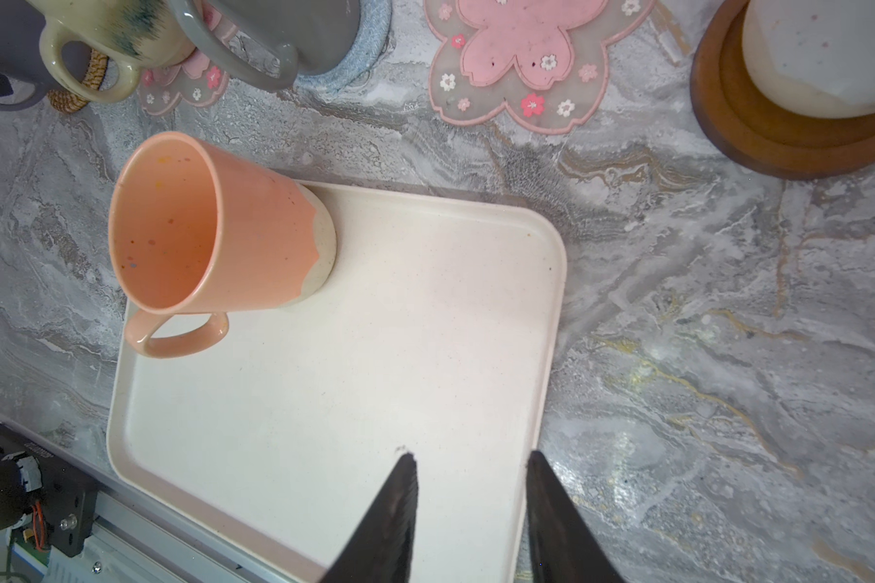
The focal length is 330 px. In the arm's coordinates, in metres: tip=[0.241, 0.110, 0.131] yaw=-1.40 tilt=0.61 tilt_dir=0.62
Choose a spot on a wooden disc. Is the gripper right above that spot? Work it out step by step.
Wooden disc: pixel (792, 146)
Spot straight below the gripper: (520, 384)
Error right in the picture ~ 0.140 m
Error up in the picture ~ 0.120 m
Picture right, in the arm's axes = (cos(yaw), sin(yaw)) = (cos(-1.40), sin(-1.40)) = (0.170, -0.985)
Picture up, in the arm's axes = (-sin(yaw), cos(yaw)) = (0.985, 0.170)
Move = error right * picture right + error up * picture up = 0.140 * (0.170, -0.985) + 0.120 * (0.985, 0.170) = (0.142, -0.118) m
Target = tip + move = (0.241, 0.110) + (0.142, -0.118) = (0.383, -0.008) m
Length of the move = sqrt(0.142**2 + (-0.118)**2) = 0.185 m
Lined up (within 0.02 m)? 0.185 >= 0.02, so no
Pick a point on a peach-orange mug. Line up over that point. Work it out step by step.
Peach-orange mug: pixel (221, 237)
Spot straight below the gripper: (520, 384)
Error right in the picture ~ -0.133 m
Error up in the picture ~ 0.077 m
Picture right, in the arm's axes = (cos(yaw), sin(yaw)) = (cos(-1.40), sin(-1.40)) = (0.170, -0.985)
Picture up, in the arm's axes = (-sin(yaw), cos(yaw)) = (0.985, 0.170)
Move = error right * picture right + error up * picture up = -0.133 * (0.170, -0.985) + 0.077 * (0.985, 0.170) = (0.053, 0.144) m
Target = tip + move = (0.241, 0.110) + (0.053, 0.144) = (0.294, 0.254) m
Length of the move = sqrt(0.053**2 + 0.144**2) = 0.153 m
Lined up already (within 0.02 m)? 0.153 >= 0.02, so no
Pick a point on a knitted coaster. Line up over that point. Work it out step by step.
Knitted coaster: pixel (520, 59)
Spot straight below the gripper: (520, 384)
Error right in the picture ~ 0.004 m
Error up in the picture ~ 0.198 m
Picture right, in the arm's axes = (cos(yaw), sin(yaw)) = (cos(-1.40), sin(-1.40)) = (0.170, -0.985)
Picture up, in the arm's axes = (-sin(yaw), cos(yaw)) = (0.985, 0.170)
Move = error right * picture right + error up * picture up = 0.004 * (0.170, -0.985) + 0.198 * (0.985, 0.170) = (0.196, 0.030) m
Target = tip + move = (0.241, 0.110) + (0.196, 0.030) = (0.437, 0.140) m
Length of the move = sqrt(0.196**2 + 0.030**2) = 0.198 m
Lined up already (within 0.02 m)? 0.198 >= 0.02, so no
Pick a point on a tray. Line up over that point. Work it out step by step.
Tray: pixel (264, 432)
Spot straight below the gripper: (520, 384)
Error right in the picture ~ -0.208 m
Error up in the picture ~ -0.048 m
Picture right, in the arm's axes = (cos(yaw), sin(yaw)) = (cos(-1.40), sin(-1.40)) = (0.170, -0.985)
Picture up, in the arm's axes = (-sin(yaw), cos(yaw)) = (0.985, 0.170)
Move = error right * picture right + error up * picture up = -0.208 * (0.170, -0.985) + (-0.048) * (0.985, 0.170) = (-0.083, 0.197) m
Target = tip + move = (0.241, 0.110) + (-0.083, 0.197) = (0.158, 0.307) m
Length of the move = sqrt((-0.083)**2 + 0.197**2) = 0.214 m
Lined up already (within 0.02 m)? 0.214 >= 0.02, so no
